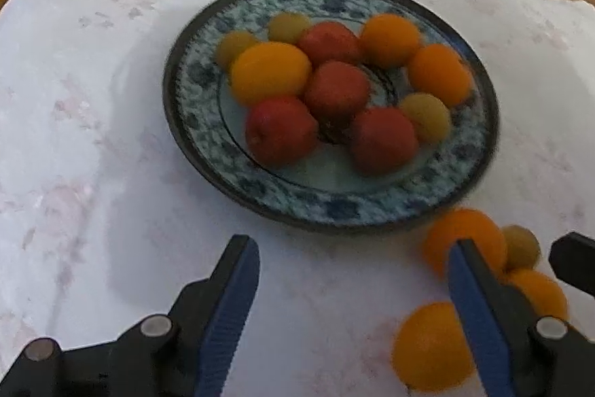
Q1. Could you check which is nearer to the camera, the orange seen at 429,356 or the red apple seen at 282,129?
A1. orange

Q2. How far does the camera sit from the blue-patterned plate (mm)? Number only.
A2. 183

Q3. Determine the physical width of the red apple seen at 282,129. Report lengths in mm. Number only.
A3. 30

